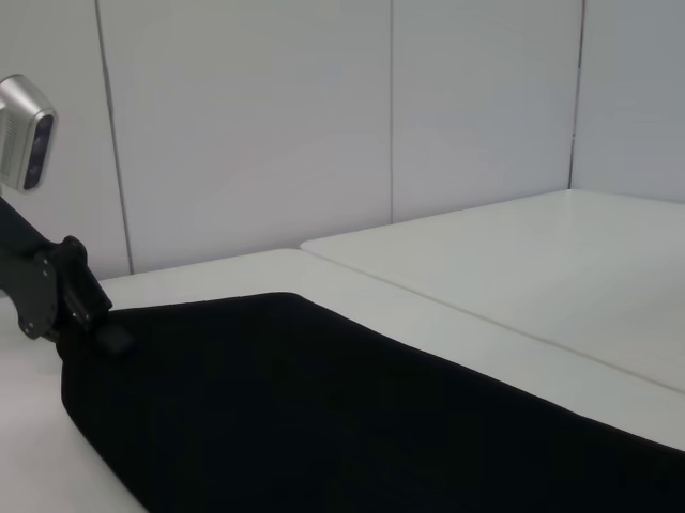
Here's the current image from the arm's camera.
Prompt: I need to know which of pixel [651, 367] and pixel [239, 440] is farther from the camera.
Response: Pixel [651, 367].

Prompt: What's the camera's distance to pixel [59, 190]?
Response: 71.7cm.

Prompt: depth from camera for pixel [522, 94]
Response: 107.8cm.

